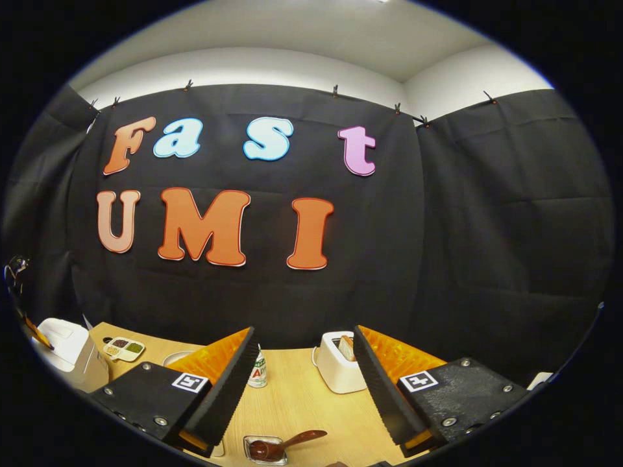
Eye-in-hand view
**Please compare point 178,167 and the toaster at 337,363 and say which is nearer to the camera. Return JSON.**
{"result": "toaster at 337,363"}

**Which one's nearer, point 381,152 or the bottle at 257,374? Return JSON.**
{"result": "bottle at 257,374"}

**From where this photo was taken, how far away is point 357,203, in inches? Return JSON.**
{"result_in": 34}

**What's the 3D distance the bottle at 257,374 to the toaster at 337,363, in inches? Return JSON.**
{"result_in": 9}

**Say the depth of point 467,244. (Unit: inches) Return JSON.**
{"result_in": 29}

**Point 195,318 to point 381,152, how far, in inches? Return JSON.**
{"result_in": 47}

